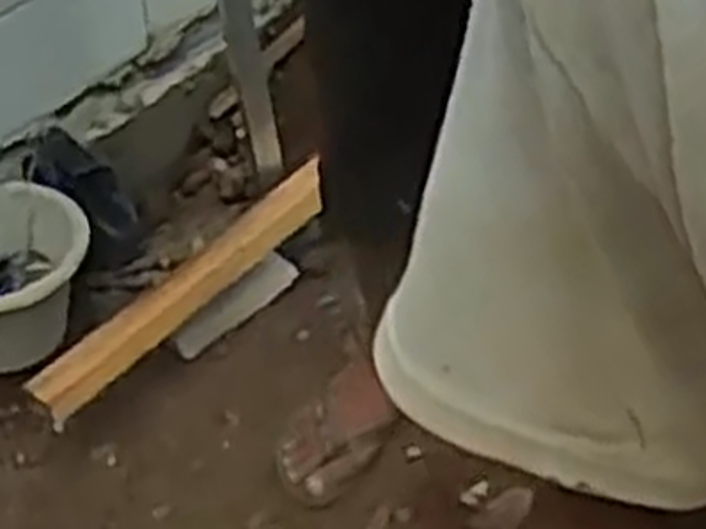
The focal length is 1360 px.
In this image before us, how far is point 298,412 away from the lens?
5.803 feet

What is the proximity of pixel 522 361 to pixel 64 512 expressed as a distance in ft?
4.592

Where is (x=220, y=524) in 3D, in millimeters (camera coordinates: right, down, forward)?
(-165, 319, 1698)

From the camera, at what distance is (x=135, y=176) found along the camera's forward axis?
6.642 ft

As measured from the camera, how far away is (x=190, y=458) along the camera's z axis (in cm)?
173.1

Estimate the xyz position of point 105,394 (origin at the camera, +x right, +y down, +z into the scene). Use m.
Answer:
(-0.307, 0.162, 1.680)

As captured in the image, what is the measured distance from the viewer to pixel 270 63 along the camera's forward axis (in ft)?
6.740

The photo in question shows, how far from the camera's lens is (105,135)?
6.494ft

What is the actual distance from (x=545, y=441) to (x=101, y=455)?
1378mm

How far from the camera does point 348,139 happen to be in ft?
3.914

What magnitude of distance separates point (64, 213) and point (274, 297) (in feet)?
1.032

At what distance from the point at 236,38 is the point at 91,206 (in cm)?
31.5

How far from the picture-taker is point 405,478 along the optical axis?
5.478 feet

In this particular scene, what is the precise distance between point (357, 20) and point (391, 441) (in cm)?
70.3

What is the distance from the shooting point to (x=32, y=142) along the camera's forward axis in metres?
1.915

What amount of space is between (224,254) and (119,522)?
358 millimetres

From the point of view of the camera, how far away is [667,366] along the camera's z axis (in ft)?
1.166

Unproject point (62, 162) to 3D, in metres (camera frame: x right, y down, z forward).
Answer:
(-0.406, -0.141, 1.867)
